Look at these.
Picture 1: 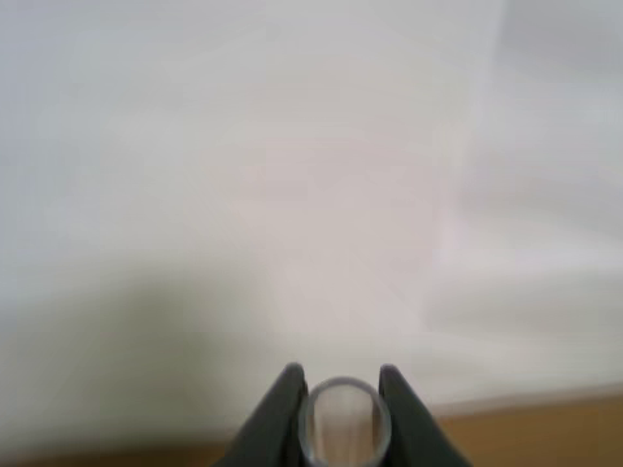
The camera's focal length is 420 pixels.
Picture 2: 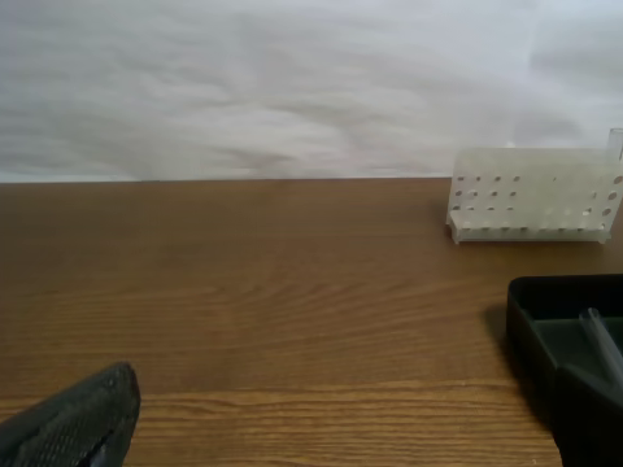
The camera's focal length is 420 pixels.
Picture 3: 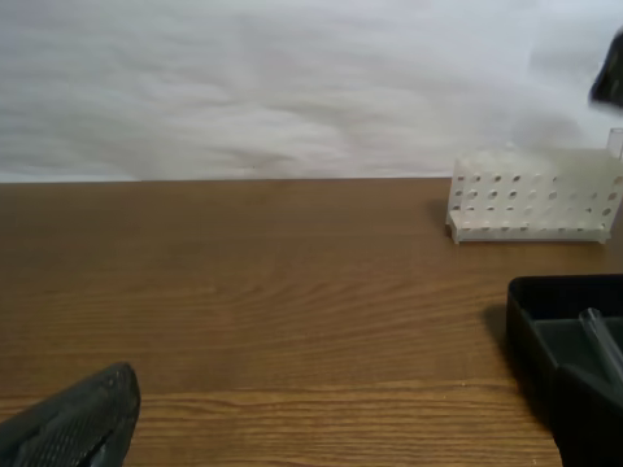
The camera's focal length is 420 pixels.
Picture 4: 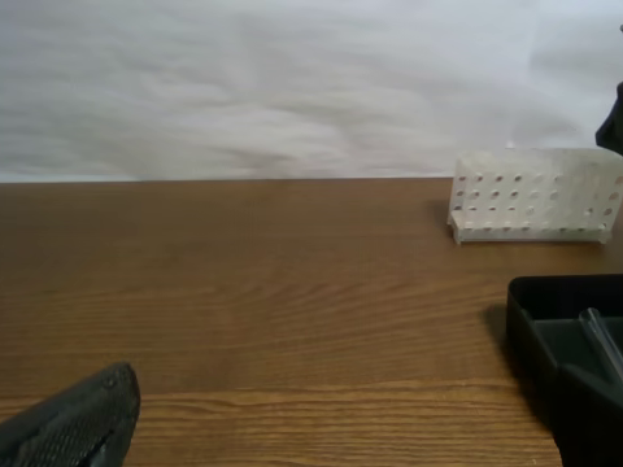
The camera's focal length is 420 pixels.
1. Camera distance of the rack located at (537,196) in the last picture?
The camera is 44.1 cm from the rack located at (537,196) in the last picture.
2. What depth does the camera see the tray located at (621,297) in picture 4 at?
It's 34.0 cm away.
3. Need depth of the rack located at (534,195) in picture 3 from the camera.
Estimated at 44.1 cm.
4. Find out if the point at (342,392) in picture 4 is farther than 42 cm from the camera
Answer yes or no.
No.
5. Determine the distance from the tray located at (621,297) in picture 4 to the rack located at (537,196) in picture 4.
Looks like 14.0 cm.
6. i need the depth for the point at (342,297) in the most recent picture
Roughly 39.8 cm from the viewpoint.
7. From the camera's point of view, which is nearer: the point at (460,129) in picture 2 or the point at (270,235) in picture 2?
That would be the point at (270,235) in picture 2.
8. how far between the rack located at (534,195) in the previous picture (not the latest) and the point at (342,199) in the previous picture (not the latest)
Close to 24.4 cm.
